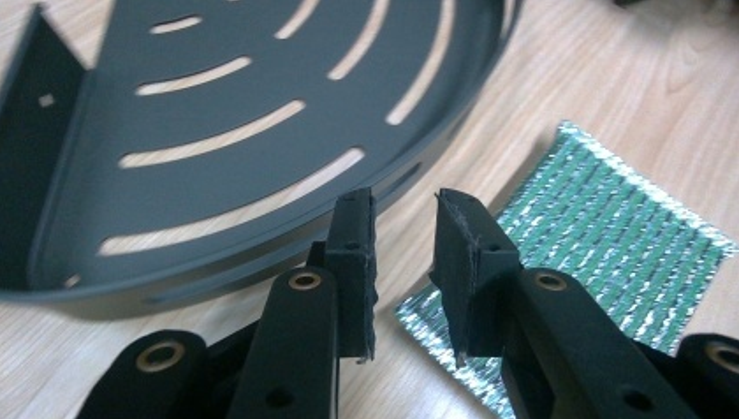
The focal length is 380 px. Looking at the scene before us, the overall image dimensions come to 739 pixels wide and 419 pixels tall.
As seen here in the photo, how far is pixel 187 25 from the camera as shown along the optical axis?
20.4 cm

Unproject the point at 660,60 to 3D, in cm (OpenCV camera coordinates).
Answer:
(17.4, -8.9, 22.6)

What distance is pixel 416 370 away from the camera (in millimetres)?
147

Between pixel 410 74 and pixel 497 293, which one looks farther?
pixel 410 74

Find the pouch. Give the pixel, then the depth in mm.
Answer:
(604,236), 167 mm

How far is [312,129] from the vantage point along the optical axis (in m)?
0.185

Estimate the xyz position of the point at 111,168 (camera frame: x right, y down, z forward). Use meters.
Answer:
(-0.114, -0.018, 0.167)

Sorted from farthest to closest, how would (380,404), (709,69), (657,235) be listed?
1. (709,69)
2. (657,235)
3. (380,404)

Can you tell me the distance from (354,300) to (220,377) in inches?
1.09

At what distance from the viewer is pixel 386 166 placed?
179 mm

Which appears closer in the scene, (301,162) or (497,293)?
(497,293)

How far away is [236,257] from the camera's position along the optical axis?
13.5 centimetres

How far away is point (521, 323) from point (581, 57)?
210 mm

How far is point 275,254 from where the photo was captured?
0.146 m

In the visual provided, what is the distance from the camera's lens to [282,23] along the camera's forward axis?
0.210m

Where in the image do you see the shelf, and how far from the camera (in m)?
[217, 104], 0.185 m

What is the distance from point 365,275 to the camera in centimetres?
7.6

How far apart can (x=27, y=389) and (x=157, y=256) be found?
0.059 meters

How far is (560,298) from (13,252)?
177mm
